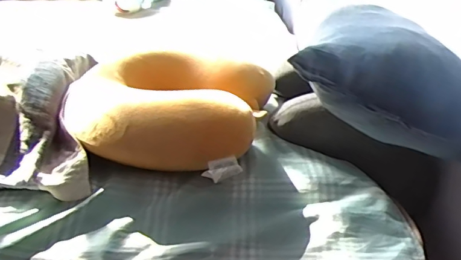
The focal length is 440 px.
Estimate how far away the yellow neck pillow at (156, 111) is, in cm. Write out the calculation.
Edges: (67, 94), (257, 125)
Actual span ≈ 27.0 cm
Span in the image = √((257 − 67)² + (125 − 94)²) = 193 px
Distance from the camera = focal length × actual span ÷ span in the image = 440 × 27.0 ÷ 193 = 61.6 cm
